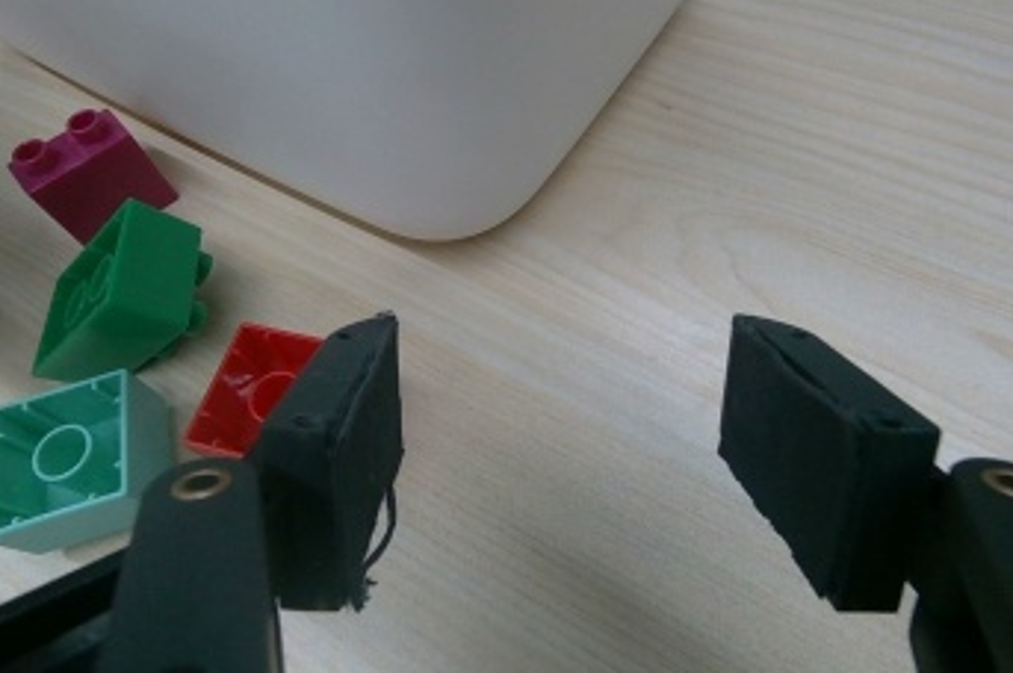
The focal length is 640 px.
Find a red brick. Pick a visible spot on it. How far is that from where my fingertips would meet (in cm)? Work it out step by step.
Where the fingertips would meet: pixel (557, 355), depth ≈ 11.2 cm
Red brick: pixel (249, 385), depth ≈ 15.2 cm
Ahead = object depth − fingertip depth = 15.2 − 11.2 = 4.0 cm
Right of the fingertips ≈ -7.0 cm
Down from the fingertips ≈ 0.9 cm
Straight-line distance = √(ahead² + right² + down²) = √(4.0² + (-7.0)² + 0.9²) = 8.1 cm
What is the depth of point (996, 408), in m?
0.156
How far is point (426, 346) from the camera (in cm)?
17.5
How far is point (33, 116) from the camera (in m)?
0.233
